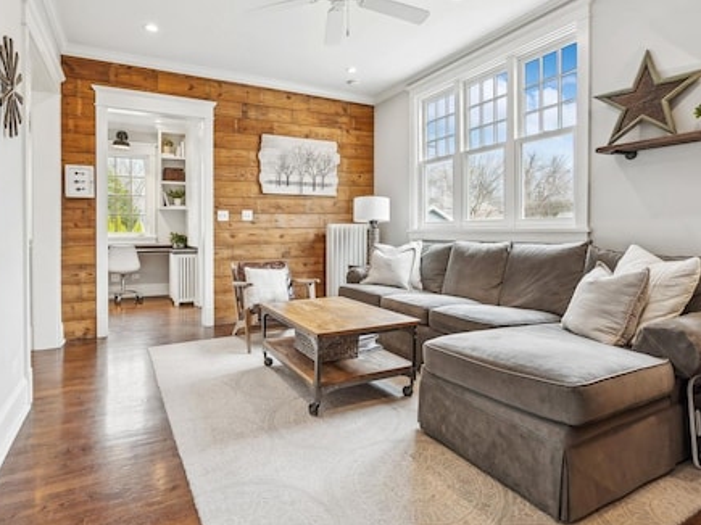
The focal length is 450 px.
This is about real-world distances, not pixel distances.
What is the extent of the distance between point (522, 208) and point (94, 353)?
153 inches

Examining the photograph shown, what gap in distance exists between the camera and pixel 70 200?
13.5ft

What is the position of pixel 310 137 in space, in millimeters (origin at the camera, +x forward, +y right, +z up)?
(5311, -494, 1519)

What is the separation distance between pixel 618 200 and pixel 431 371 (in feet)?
6.47

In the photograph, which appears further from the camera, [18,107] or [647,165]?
[647,165]

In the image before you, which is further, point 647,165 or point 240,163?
point 240,163

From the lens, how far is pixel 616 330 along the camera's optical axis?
7.40 feet

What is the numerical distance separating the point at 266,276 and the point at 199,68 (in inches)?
93.5

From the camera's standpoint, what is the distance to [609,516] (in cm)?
170

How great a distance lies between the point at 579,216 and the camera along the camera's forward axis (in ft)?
11.2

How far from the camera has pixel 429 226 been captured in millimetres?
4950

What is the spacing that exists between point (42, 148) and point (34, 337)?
1664 mm

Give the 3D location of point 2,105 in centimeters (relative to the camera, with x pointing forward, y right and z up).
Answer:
(209, -169, 77)

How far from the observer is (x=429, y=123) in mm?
4982

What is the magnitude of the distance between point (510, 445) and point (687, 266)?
1.38 metres

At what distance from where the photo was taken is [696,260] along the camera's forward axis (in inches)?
91.9

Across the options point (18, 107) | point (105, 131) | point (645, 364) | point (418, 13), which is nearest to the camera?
point (645, 364)

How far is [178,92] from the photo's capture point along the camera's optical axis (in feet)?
14.8

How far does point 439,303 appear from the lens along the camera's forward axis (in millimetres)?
3538

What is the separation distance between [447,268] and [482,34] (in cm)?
211

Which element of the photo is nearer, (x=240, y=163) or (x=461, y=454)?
(x=461, y=454)

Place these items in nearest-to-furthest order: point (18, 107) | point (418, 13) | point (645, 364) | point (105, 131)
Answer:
point (645, 364)
point (18, 107)
point (418, 13)
point (105, 131)

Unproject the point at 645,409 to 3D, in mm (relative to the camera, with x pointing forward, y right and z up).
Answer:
(1885, 1199, -595)
